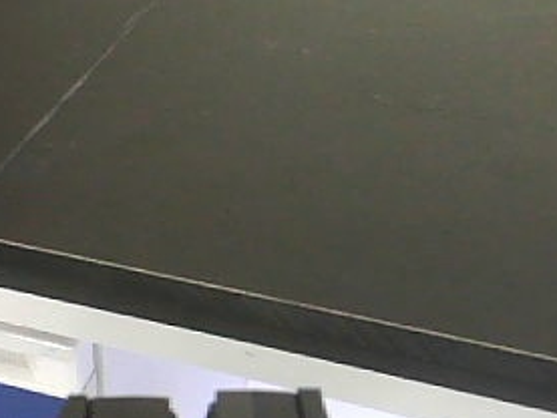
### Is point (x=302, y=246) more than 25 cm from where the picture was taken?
Yes.

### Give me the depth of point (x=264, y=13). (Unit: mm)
The estimated depth of point (x=264, y=13) from the camera is 582 mm.

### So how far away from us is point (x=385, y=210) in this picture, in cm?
Point (x=385, y=210) lies at roughly 42.1 cm from the camera.

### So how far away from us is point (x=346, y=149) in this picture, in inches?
Point (x=346, y=149) appears at a camera distance of 18.1 in.

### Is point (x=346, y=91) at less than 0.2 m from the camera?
No.

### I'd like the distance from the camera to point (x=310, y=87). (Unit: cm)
From where the picture was taken, point (x=310, y=87) is about 50.7 cm away.

